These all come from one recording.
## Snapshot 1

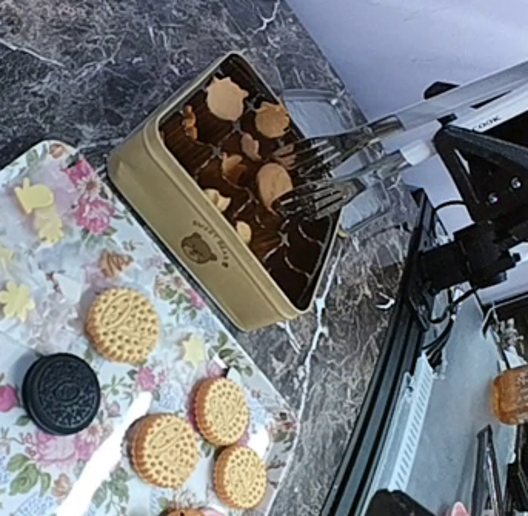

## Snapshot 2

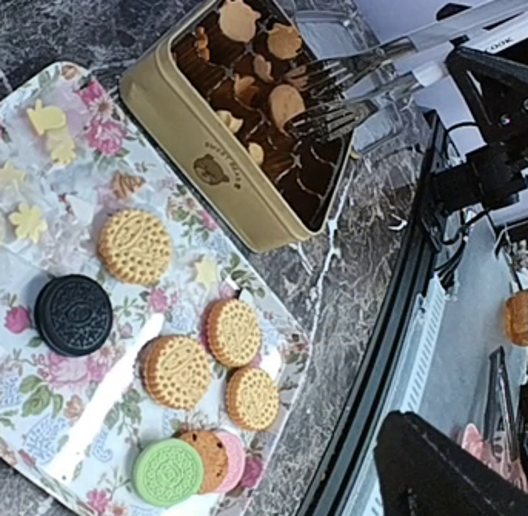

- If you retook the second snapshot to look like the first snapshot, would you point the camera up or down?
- up
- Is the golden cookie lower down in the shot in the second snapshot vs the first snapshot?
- no
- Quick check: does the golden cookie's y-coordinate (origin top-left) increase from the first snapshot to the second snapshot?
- no
